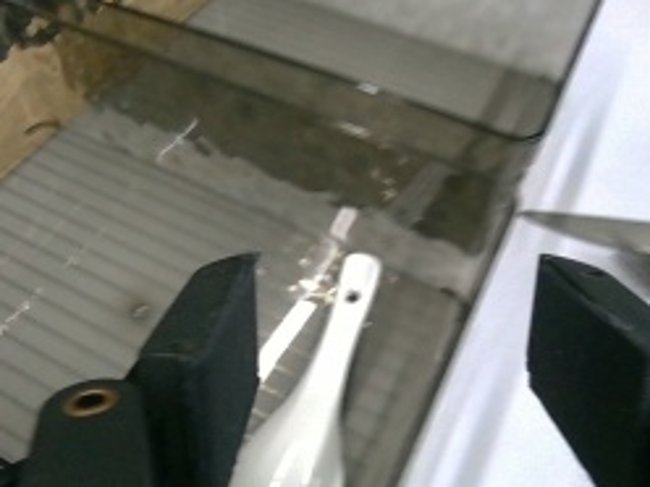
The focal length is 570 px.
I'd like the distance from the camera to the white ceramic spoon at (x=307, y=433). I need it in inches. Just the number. 8.2
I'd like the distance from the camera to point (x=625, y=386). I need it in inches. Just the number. 2.8
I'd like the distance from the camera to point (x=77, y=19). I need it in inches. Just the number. 10.5
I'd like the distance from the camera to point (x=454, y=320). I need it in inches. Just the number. 9.9
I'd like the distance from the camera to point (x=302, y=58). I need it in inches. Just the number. 14.6
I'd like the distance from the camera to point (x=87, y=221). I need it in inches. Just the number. 11.2
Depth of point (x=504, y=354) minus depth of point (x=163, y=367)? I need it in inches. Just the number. 6.8
